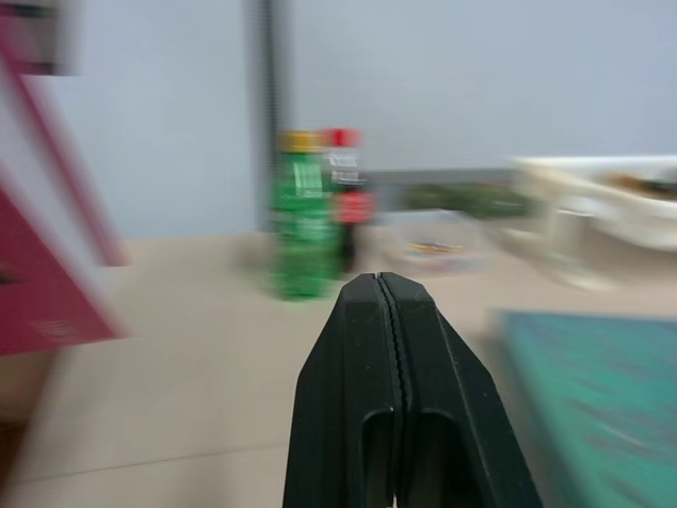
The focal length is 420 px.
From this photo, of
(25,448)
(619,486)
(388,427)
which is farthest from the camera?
(25,448)

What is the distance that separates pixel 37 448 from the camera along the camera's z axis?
233mm

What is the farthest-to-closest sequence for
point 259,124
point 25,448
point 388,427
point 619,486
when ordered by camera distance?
point 259,124, point 25,448, point 619,486, point 388,427

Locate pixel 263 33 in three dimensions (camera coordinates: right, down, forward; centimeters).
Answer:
(-11.9, -35.1, 66.3)

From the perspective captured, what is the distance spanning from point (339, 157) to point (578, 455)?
0.294 metres

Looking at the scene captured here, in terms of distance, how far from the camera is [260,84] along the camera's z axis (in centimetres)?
69.8

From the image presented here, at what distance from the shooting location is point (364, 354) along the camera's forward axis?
0.066 meters

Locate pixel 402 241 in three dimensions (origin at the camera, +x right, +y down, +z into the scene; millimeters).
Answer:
(77, -15, 507)

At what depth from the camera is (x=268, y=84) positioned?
27.55 inches

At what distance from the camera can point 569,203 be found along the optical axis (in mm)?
469

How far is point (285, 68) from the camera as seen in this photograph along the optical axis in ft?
2.240

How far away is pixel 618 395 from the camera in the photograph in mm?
232

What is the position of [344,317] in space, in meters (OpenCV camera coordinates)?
(0.001, 0.011, 0.074)

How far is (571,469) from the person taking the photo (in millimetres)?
191

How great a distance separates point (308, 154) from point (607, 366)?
0.278 metres

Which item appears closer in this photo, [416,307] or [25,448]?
[416,307]

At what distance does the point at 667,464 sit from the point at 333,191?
295 mm

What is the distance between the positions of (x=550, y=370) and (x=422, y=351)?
0.225 meters

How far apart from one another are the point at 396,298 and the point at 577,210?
0.465 m

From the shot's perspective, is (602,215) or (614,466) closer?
(614,466)

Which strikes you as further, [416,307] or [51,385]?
[51,385]

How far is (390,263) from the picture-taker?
472 millimetres

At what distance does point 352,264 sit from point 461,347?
0.359 meters
